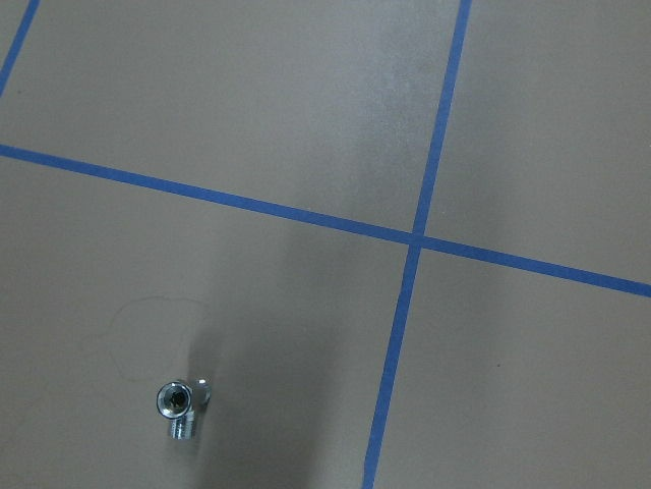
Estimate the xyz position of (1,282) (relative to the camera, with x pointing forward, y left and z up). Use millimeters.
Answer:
(397, 275, -34)

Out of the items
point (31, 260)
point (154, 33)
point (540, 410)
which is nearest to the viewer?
point (540, 410)

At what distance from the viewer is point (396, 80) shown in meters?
0.419

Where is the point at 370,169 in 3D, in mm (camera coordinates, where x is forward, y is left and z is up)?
(404, -39, 63)

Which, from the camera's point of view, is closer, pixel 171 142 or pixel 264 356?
pixel 264 356

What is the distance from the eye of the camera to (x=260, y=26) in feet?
1.425

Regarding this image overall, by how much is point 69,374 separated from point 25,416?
46mm

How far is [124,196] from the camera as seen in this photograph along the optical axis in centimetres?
40.8

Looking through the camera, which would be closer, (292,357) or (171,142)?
(292,357)

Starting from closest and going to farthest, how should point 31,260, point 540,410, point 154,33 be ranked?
1. point 540,410
2. point 31,260
3. point 154,33

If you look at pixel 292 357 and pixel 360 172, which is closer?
pixel 292 357

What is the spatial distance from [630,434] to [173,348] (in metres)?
0.362

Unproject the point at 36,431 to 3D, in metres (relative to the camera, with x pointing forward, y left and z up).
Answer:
(0.373, 0.231, -0.151)

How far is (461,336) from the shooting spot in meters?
0.374

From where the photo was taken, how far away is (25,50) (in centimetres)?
43.9

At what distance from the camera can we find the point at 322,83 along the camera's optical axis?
42.1 centimetres

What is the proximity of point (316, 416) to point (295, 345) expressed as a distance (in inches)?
2.22

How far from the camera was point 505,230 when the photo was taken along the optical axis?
1.278 feet

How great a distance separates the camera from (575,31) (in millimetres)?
422

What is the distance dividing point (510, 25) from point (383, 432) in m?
0.370

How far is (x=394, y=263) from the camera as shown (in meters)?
0.388

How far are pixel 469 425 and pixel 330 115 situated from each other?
11.01 inches

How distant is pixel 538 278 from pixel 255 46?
320 millimetres
